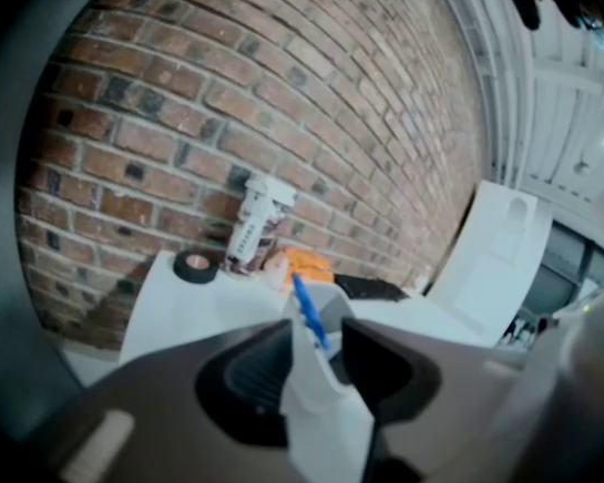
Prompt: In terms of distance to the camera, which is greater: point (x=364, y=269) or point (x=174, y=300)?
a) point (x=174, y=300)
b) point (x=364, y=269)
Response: b

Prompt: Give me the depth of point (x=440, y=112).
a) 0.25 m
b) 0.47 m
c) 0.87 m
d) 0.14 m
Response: b

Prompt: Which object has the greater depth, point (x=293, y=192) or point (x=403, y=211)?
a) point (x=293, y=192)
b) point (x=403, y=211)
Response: b

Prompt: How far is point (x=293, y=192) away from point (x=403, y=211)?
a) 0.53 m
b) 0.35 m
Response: a

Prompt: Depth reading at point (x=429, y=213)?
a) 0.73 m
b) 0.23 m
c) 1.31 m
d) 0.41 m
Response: a

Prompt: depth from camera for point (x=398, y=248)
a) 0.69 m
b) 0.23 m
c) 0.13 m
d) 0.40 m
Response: a

